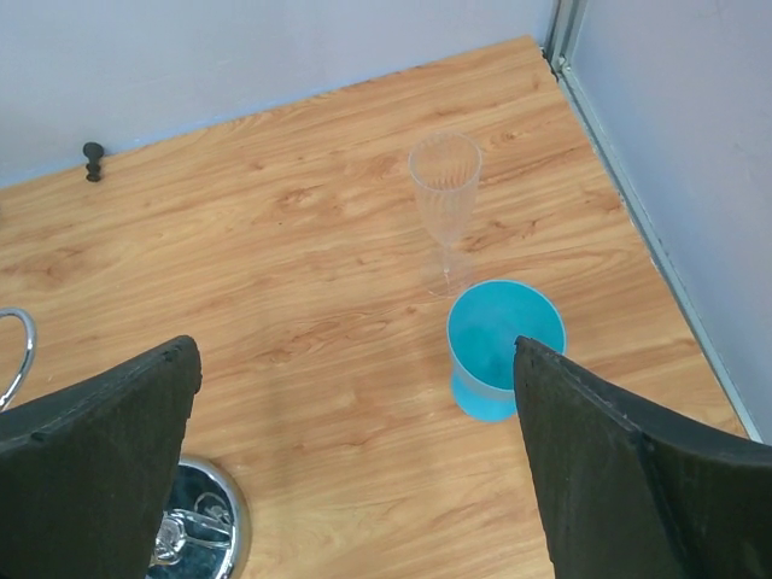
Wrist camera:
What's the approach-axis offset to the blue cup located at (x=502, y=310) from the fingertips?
0.158 metres
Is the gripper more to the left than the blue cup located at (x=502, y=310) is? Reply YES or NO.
YES
